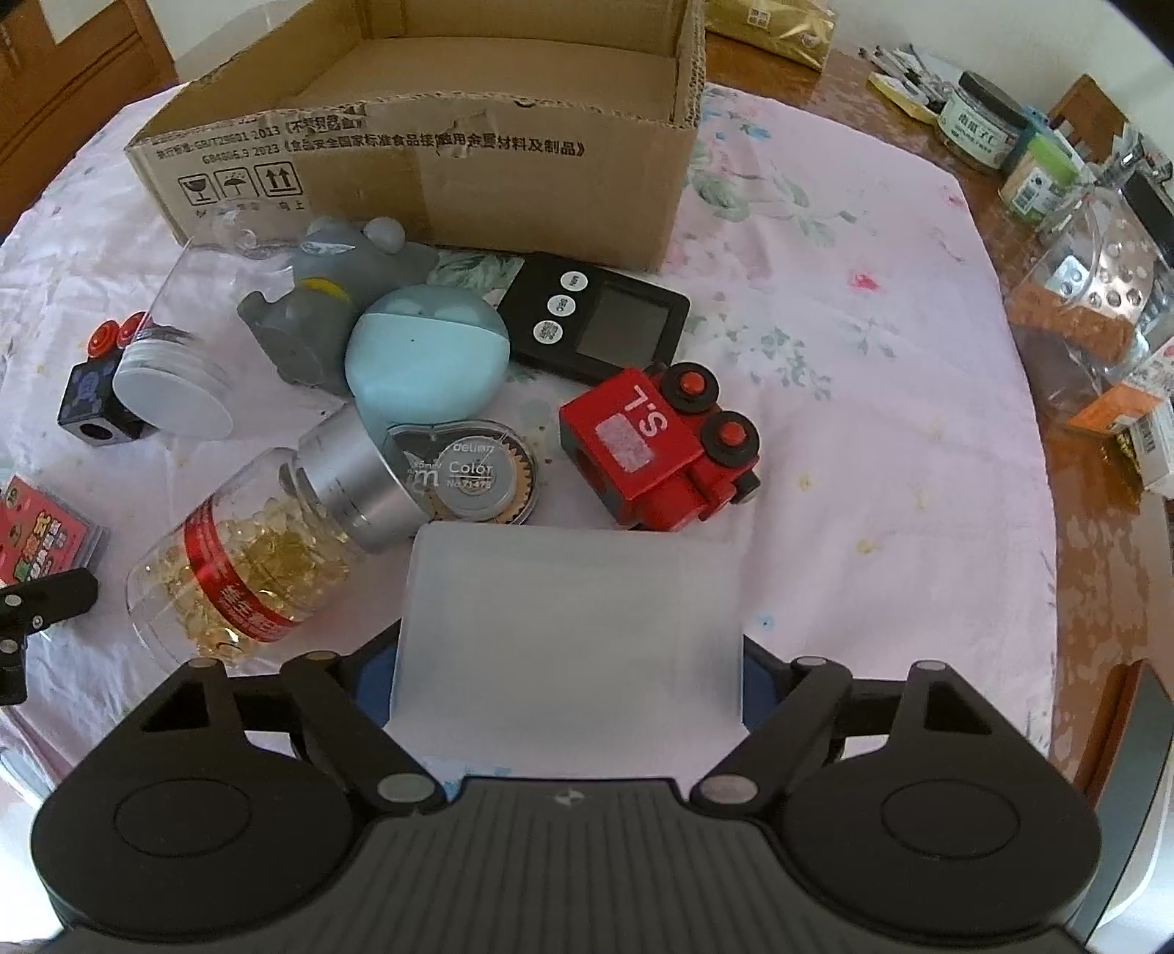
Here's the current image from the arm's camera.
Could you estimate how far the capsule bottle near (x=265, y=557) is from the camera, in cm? Roughly 12.0 centimeters.
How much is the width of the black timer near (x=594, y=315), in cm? Roughly 6.9 centimeters.
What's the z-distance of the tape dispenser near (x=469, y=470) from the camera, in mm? Roughly 170 millimeters.
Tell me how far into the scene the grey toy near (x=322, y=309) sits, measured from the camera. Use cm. Roughly 16.2 centimeters.
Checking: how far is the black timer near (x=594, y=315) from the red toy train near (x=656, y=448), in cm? Roughly 6.9 centimeters.
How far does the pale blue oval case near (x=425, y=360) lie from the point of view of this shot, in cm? Roughly 16.8 centimeters.
